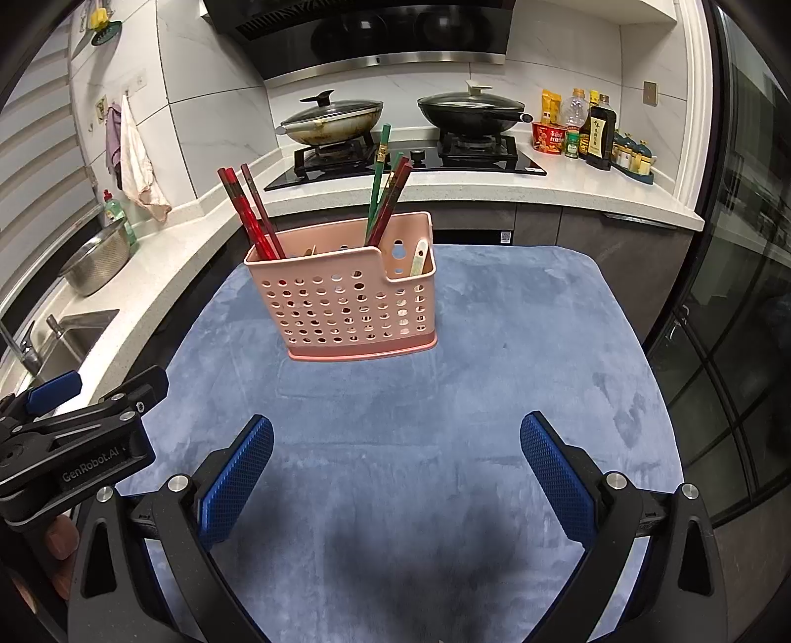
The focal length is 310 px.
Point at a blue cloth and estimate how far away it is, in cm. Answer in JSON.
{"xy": [396, 516], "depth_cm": 23.5}
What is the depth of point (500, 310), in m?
0.40
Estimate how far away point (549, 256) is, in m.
0.48
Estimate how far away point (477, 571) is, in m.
0.19
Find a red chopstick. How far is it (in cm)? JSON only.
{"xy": [245, 170], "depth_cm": 27.2}
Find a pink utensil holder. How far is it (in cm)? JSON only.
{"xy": [347, 302], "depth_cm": 30.2}
